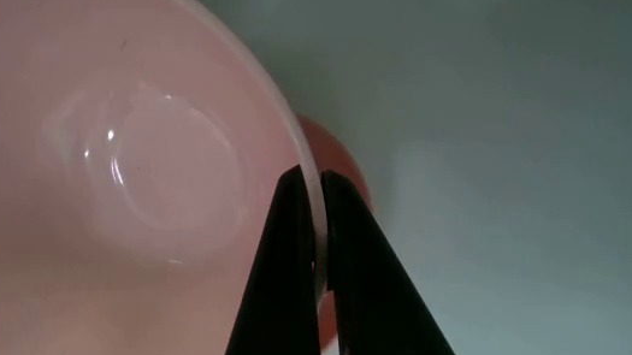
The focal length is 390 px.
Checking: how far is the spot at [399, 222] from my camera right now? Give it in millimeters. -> It's about 205 millimeters away.
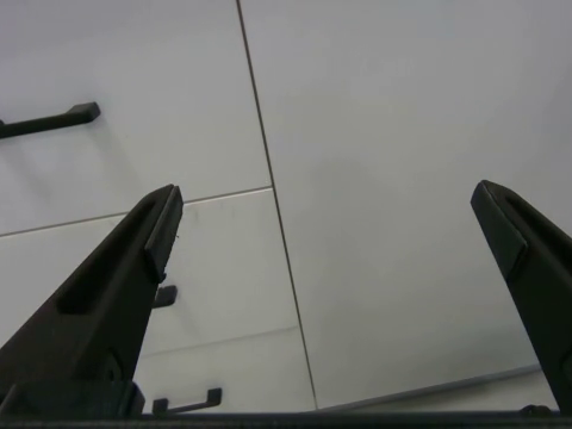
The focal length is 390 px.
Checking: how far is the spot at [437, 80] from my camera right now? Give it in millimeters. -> It's about 364 millimeters away.
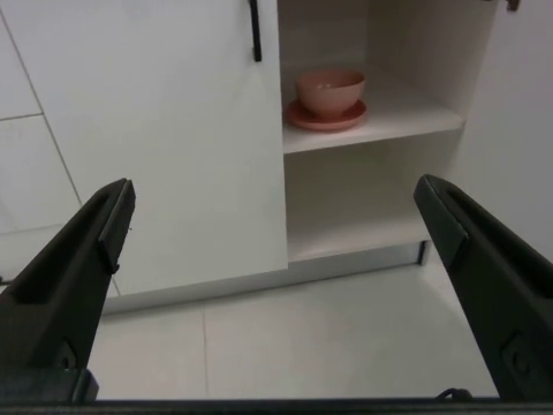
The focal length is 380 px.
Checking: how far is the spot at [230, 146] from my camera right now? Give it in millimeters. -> It's about 696 millimeters away.
